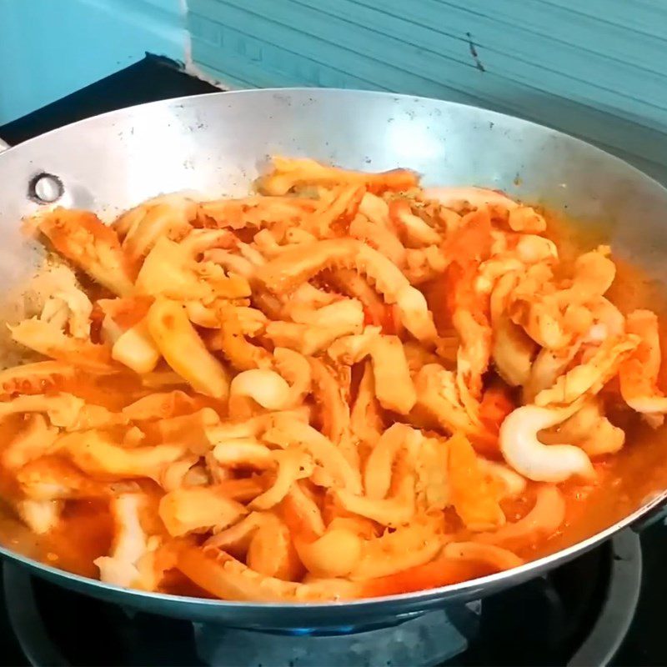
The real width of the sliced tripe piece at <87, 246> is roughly 22 millimeters.
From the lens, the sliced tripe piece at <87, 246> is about 619 millimeters away.
